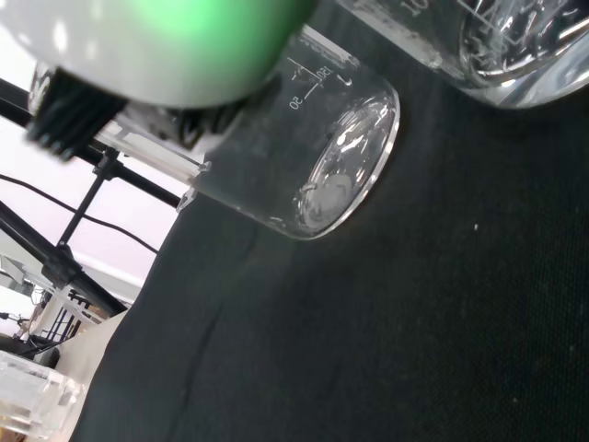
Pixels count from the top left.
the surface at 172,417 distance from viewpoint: 23.1 centimetres
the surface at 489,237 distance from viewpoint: 11.1 centimetres
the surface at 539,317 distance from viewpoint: 9.1 centimetres
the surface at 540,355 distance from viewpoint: 8.7 centimetres
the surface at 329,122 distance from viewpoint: 19.9 centimetres
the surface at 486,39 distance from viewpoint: 10.7 centimetres
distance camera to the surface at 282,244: 21.3 centimetres
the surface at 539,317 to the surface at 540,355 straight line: 0.7 centimetres
